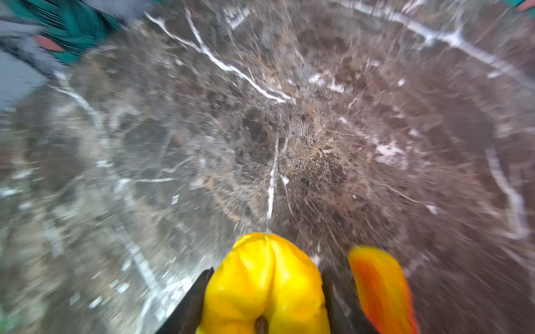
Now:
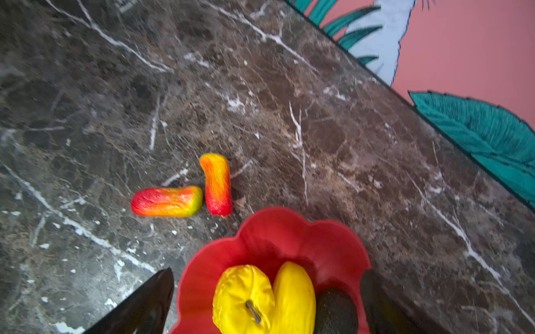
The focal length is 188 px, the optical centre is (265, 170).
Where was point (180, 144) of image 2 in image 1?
[307, 213]
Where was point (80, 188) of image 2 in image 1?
[186, 266]
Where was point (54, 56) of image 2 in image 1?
[165, 90]
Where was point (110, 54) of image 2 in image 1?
[221, 83]
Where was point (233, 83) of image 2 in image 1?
[383, 117]
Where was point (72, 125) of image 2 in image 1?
[180, 177]
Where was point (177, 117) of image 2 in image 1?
[302, 170]
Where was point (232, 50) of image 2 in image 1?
[378, 65]
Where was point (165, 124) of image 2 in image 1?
[286, 181]
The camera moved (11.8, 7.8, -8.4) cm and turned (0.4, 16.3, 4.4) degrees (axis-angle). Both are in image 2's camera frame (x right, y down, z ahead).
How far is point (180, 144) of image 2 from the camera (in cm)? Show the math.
Match in image 1: (307, 213)
Lens distortion: small
With the camera's turn undone = (307, 213) rotated by (-0.4, -16.3, -4.4) degrees = (256, 212)
Disparity in x = 256 - 180 = 76 px
Pixels from centre = 256 - 265 = -9 px
Depth = (focal length × move right - pixels from centre × move ahead) / disparity = (188 × 11.8 - (-9) × (-8.4)) / 76 = (2218.4 - 75.6) / 76 = 2142.8 / 76 = 28.2 cm
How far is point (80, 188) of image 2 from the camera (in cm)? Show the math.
Match in image 1: (186, 266)
Lens distortion: small, but non-square pixels can throw off triangulation
Estimated depth ≈ 24.4 cm
